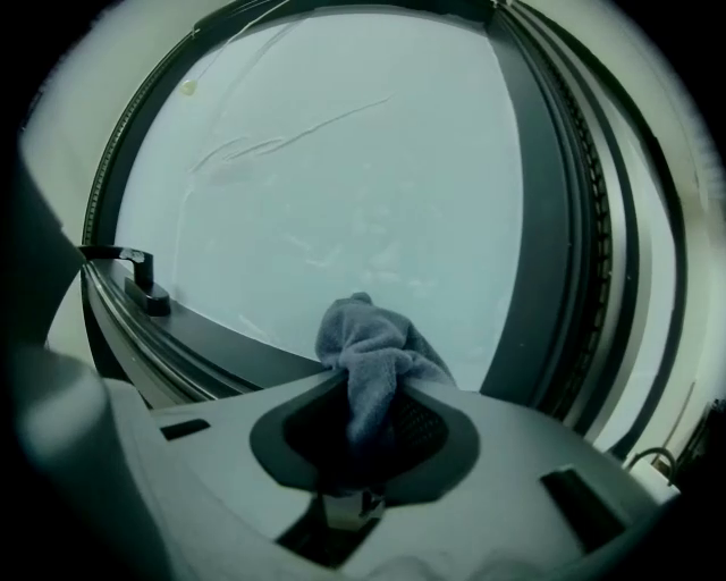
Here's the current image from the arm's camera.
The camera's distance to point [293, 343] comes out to 15 centimeters.
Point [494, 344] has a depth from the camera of 13 centimeters.
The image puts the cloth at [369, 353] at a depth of 10 centimeters.
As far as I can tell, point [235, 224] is 14 centimeters from the camera.
